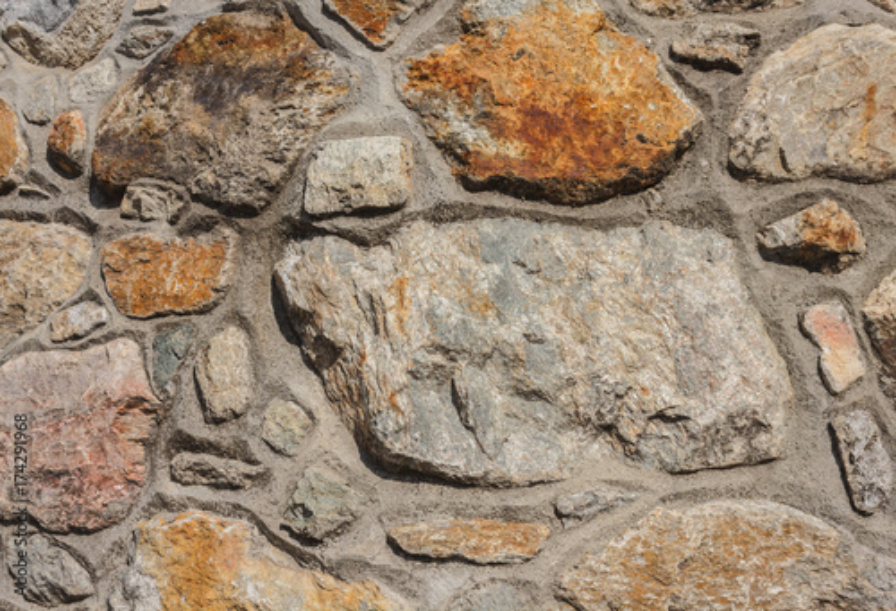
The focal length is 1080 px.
Measured across, the brown stone @ (221,111) comes to 24.7 cm.
Measured along its longest side, the large gray stone @ (538,346) is about 41.8 cm.
Tip to tip, the stone with orange streak @ (472,540) measures about 13.0 cm.
The brown stone @ (221,111) lies at roughly 101.2 cm from the camera.
